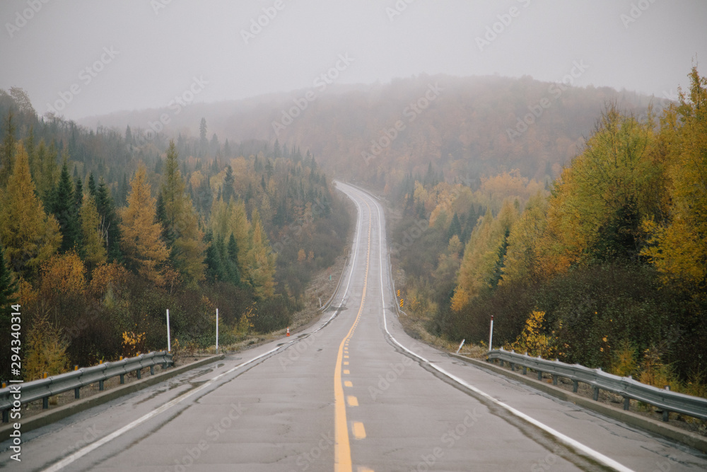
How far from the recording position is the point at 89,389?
1020 cm

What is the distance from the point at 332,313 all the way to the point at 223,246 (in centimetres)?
1670

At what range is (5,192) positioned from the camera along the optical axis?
131 ft

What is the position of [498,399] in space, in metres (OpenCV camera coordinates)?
(2.88, 3.24, 9.27)

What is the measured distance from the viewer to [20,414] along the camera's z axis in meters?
6.69

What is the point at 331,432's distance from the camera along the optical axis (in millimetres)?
6113

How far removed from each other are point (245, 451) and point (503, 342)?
18.1m

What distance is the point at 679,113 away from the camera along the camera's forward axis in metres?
20.0

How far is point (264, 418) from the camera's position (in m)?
6.98

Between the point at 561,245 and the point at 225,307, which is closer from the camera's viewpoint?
the point at 561,245

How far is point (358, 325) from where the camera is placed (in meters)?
48.8

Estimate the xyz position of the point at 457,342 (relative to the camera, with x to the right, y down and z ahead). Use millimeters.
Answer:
(6523, 6723, 29422)

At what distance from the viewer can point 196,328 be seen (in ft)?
85.4

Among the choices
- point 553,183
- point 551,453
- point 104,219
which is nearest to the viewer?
point 551,453

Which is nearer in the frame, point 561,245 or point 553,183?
point 561,245

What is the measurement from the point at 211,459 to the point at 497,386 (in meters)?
8.28

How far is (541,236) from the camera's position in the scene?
3588 cm

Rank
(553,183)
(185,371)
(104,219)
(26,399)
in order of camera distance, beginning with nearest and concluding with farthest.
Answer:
(26,399), (185,371), (553,183), (104,219)

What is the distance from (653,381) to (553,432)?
5439mm

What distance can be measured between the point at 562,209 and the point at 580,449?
2467 centimetres

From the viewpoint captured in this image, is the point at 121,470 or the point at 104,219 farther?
the point at 104,219

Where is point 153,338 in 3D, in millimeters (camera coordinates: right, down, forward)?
(-7983, 4097, 18672)

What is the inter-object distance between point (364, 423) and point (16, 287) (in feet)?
89.1
